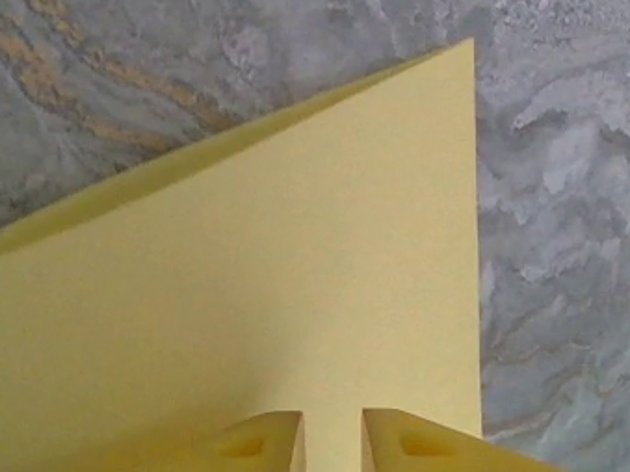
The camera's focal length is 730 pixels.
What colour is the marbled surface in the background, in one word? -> Grey
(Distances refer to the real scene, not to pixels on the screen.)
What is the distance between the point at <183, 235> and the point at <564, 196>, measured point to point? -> That's roughly 10.5 cm.
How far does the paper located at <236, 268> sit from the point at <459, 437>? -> That's roughly 3.7 cm.
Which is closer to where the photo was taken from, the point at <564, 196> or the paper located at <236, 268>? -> The paper located at <236, 268> is closer to the camera.
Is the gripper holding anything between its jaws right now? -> No, its jaws are open with nothing gripped between them.
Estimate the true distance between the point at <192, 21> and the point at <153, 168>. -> Roughly 1.8 cm in a straight line.
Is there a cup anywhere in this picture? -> No, there isn't.
